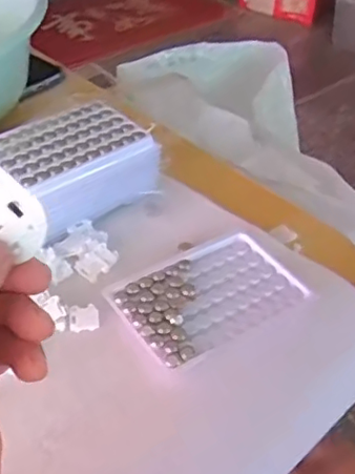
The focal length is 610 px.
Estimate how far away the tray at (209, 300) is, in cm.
45.0
